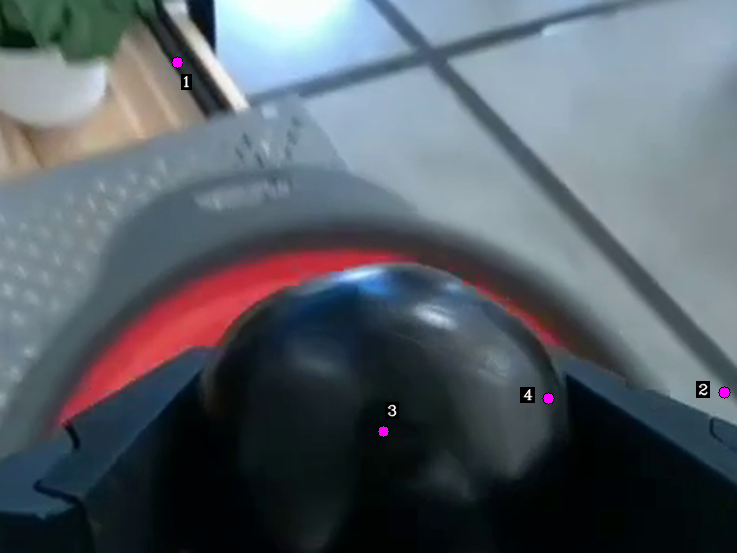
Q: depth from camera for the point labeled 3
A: 74 mm.
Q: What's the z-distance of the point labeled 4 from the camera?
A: 83 mm.
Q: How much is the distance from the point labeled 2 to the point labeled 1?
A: 1428 mm.
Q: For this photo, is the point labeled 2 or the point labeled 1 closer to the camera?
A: The point labeled 1.
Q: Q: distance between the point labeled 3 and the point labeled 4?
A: 24 mm.
